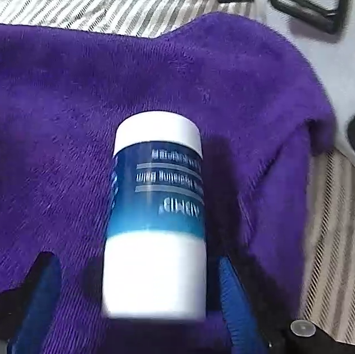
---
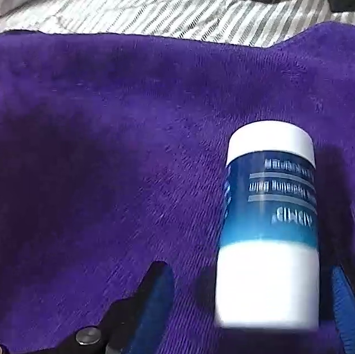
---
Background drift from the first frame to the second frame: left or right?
Right
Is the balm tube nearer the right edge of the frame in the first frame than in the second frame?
No
